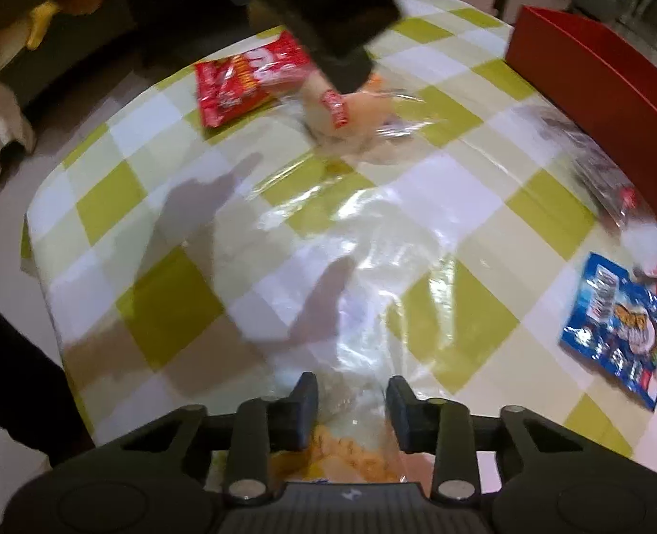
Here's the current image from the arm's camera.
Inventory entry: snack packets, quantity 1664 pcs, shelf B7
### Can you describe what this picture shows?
A black gripper holds a clear plastic bag over a table with a green and white checkered cloth, with a red packet, a blue packet and a red box also on it.

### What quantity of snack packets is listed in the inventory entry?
The entry lists 1664 pcs of snack packets.

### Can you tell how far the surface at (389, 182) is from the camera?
0.210 metres from the camera.

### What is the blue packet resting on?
The checkered tablecloth

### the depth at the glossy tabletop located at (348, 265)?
The camera is 0.187 metres from the glossy tabletop located at (348, 265).

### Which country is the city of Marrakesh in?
Morocco

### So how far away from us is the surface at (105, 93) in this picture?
Depth: 0.733 metres.

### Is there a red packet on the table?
Yes, there is a red packet on the table.

